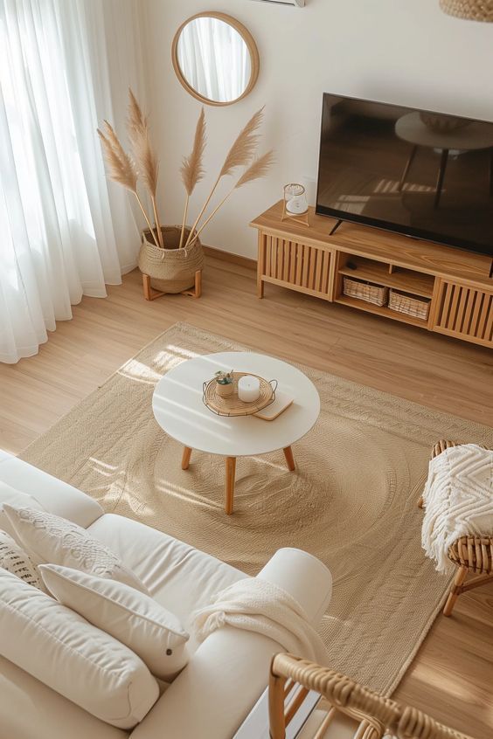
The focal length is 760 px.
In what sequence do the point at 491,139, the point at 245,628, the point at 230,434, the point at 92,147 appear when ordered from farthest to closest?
1. the point at 92,147
2. the point at 491,139
3. the point at 230,434
4. the point at 245,628

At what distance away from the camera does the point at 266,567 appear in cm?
228

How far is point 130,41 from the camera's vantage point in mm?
4363

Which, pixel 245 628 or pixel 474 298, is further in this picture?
pixel 474 298

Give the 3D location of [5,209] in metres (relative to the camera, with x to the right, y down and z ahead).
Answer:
(-1.18, -0.79, 3.74)

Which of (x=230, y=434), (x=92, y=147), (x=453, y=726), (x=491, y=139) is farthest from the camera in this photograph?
(x=92, y=147)

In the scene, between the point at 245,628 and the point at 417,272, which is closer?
the point at 245,628

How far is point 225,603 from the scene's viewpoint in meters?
2.10

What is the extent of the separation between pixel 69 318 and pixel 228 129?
1.45 meters

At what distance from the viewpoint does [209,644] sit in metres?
2.01

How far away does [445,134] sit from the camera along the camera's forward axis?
3.68 metres

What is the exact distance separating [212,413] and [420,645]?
1.17 metres

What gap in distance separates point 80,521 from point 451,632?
1.37 m

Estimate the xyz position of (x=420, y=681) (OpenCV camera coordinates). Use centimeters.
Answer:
(59, 105, 257)

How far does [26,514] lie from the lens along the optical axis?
207 centimetres

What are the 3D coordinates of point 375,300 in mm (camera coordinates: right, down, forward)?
(718, -382, 4246)

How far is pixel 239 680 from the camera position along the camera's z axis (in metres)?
1.90

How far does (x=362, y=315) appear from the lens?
175 inches

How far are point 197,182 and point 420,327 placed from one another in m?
1.59

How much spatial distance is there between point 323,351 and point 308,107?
1341 millimetres

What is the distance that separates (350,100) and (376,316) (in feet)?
4.04

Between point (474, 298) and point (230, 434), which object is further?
point (474, 298)

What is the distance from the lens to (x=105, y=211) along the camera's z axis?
4492 mm
